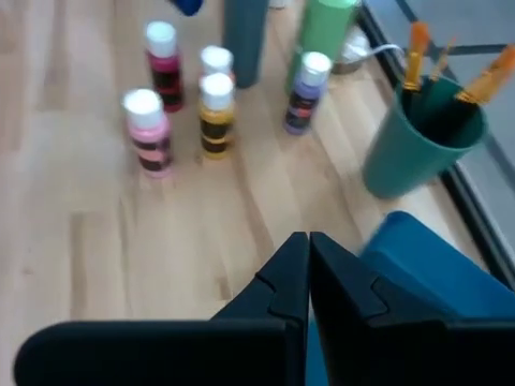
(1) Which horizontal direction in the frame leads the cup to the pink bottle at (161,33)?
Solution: Left.
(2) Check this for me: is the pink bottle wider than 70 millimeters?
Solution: Nope.
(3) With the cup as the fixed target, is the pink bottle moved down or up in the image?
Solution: Down.
